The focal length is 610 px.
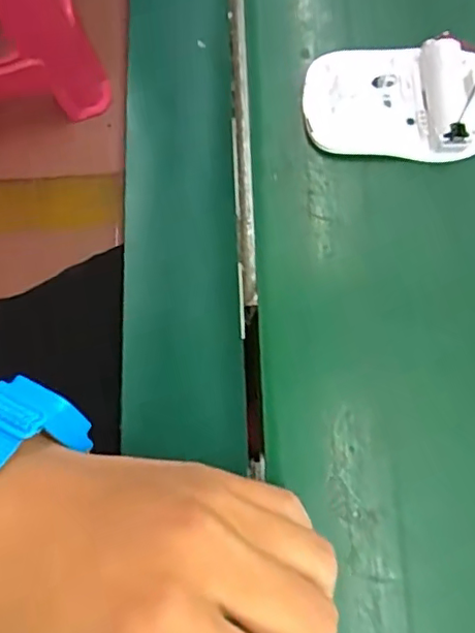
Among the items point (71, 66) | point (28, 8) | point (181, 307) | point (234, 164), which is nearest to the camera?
point (181, 307)

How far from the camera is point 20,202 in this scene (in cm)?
115.6

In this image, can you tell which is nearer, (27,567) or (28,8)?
(27,567)

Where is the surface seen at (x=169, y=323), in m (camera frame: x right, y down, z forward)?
(-0.028, 0.002, 0.253)

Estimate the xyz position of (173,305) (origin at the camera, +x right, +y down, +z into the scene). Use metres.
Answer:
(-0.026, -0.006, 0.251)

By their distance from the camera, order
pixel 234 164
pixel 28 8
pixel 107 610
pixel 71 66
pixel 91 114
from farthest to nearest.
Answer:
pixel 91 114
pixel 71 66
pixel 28 8
pixel 234 164
pixel 107 610

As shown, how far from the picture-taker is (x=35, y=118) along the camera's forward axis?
111.6cm

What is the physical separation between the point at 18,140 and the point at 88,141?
0.132m

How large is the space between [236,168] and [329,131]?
4.6cm

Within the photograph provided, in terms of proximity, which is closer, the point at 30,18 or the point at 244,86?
the point at 244,86

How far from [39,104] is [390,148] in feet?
3.180

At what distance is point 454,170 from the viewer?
273mm

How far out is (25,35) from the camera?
3.093ft

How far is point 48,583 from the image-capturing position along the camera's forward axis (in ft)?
0.581

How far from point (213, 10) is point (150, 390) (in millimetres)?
189

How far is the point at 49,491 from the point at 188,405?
0.262 ft

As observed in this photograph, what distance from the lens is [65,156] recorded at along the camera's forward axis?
1.225m

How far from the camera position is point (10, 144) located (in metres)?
1.162

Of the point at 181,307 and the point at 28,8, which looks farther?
the point at 28,8

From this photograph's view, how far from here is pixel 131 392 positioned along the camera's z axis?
0.260 metres

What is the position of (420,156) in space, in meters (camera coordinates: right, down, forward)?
(0.085, -0.075, 0.274)

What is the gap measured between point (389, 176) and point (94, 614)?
20.6cm

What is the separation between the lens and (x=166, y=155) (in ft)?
0.867
